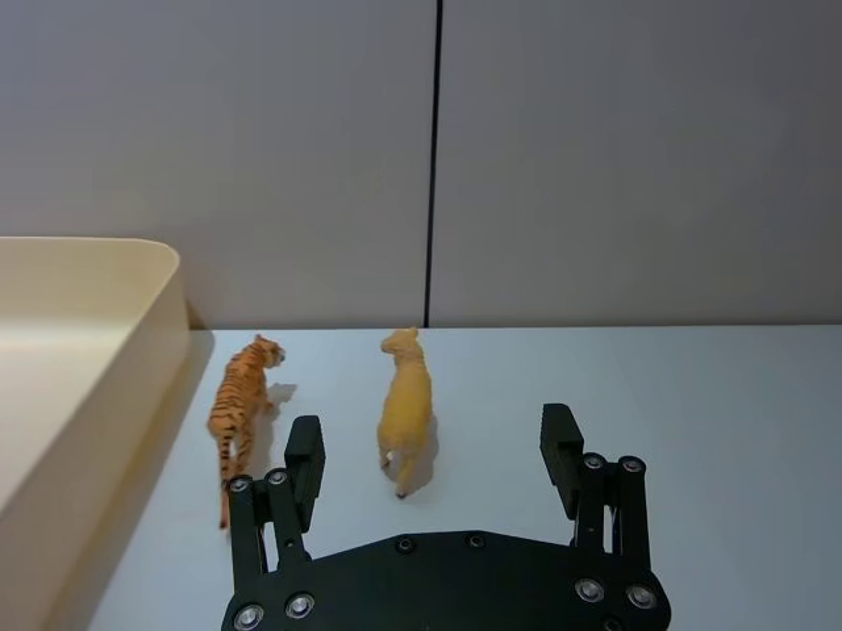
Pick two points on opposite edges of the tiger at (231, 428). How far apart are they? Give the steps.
Actual size ≈ 2.7 cm
Endpoints: (209, 420), (254, 437)
Size in pixels = sqrt((254 - 209)^2 + (437 - 420)^2) = 48 px
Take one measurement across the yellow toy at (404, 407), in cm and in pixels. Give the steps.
Actual size ≈ 10.1 cm
Endpoints: (401, 497), (408, 329)
Size in pixels = sqrt((408 - 401)^2 + (497 - 329)^2) = 168 px
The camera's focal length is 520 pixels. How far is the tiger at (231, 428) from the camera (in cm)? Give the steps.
Depth = focal length * actual size / size in pixels = 520 * 2.7 / 48 = 29.2 cm
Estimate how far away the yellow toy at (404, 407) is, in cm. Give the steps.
Depth = focal length * actual size / size in pixels = 520 * 10.1 / 168 = 31.3 cm
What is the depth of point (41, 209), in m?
0.370
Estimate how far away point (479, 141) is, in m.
0.355
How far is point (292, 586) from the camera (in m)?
0.105
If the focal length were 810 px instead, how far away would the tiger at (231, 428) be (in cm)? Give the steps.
Depth = focal length * actual size / size in pixels = 810 * 2.7 / 48 = 45.6 cm
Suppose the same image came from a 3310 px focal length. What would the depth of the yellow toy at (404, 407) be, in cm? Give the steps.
Depth = focal length * actual size / size in pixels = 3310 * 10.1 / 168 = 199.0 cm
